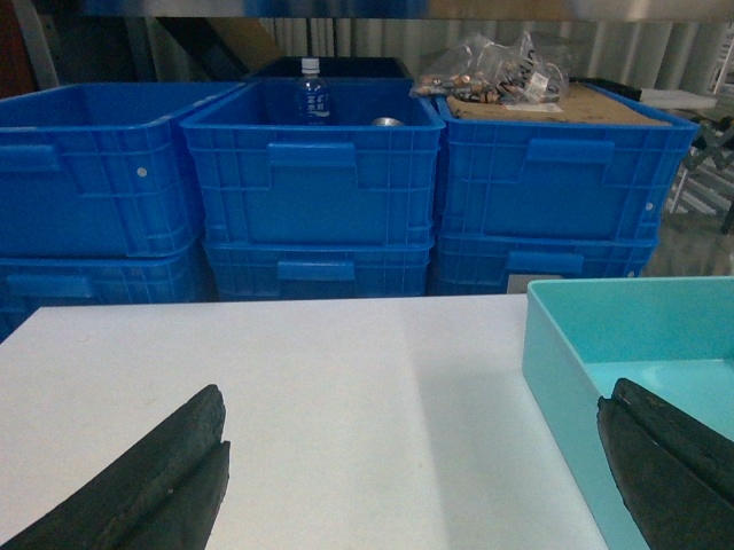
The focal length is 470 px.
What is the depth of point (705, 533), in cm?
7.6
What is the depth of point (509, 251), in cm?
66.0
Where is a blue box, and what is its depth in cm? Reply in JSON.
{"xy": [348, 182], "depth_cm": 57.6}
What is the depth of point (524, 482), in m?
0.366
